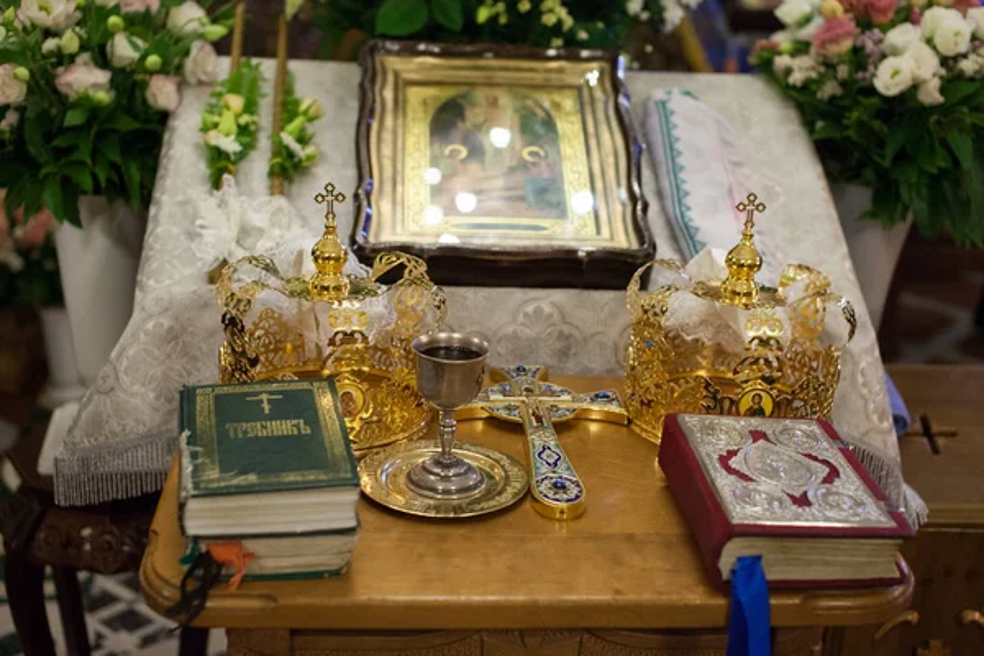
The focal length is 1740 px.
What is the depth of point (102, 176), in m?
2.19
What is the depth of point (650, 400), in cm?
185.1
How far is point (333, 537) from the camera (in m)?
1.53
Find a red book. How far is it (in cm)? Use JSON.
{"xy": [781, 501], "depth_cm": 157.8}
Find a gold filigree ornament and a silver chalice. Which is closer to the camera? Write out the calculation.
Gold filigree ornament: pixel (335, 332), depth ~ 181.9 cm
Silver chalice: pixel (448, 394), depth ~ 163.9 cm
Comparison: 163.9 < 181.9
Closer to the camera: silver chalice
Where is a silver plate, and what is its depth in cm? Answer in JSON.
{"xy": [410, 502], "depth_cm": 165.7}
